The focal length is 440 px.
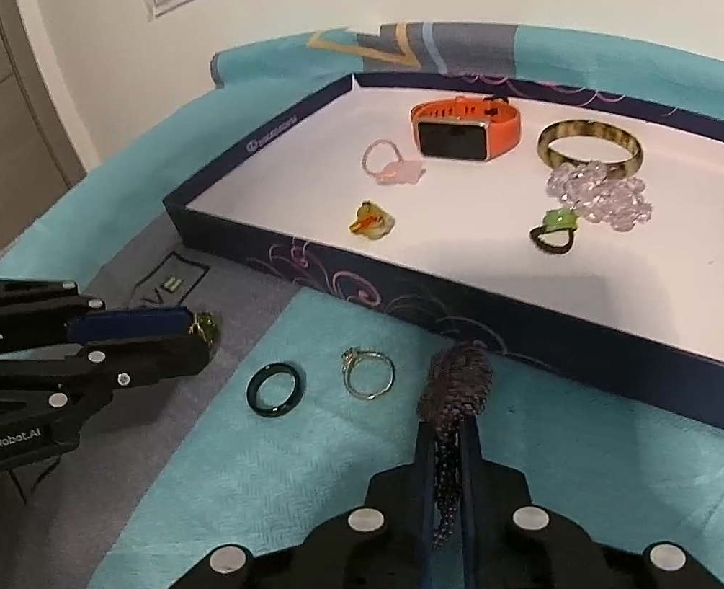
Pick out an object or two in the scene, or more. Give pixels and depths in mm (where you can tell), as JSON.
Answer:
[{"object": "navy tray", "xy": [584, 368], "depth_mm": 123}, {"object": "purple beaded bracelet", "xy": [455, 386]}]

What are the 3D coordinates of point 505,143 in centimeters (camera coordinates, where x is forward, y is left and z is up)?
(23.3, -7.9, 8.8)

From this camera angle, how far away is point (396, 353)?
161mm

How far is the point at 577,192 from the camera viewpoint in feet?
0.603

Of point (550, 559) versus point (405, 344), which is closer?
point (550, 559)

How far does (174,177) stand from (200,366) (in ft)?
0.750

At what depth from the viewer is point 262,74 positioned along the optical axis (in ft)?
1.675

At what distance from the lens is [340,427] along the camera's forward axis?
0.145 meters

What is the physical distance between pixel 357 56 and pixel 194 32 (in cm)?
34.4

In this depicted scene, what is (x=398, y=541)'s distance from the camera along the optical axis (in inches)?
2.83

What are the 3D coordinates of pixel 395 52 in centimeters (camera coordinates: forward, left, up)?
(39.5, -2.4, 24.2)

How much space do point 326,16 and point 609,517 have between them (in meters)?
0.518

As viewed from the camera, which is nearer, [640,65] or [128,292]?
[128,292]

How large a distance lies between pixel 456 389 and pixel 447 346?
0.034 meters

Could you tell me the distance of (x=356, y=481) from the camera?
13.0cm

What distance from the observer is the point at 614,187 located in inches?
6.89

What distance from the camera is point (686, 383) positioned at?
10.0 centimetres

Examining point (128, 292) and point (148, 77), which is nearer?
point (128, 292)
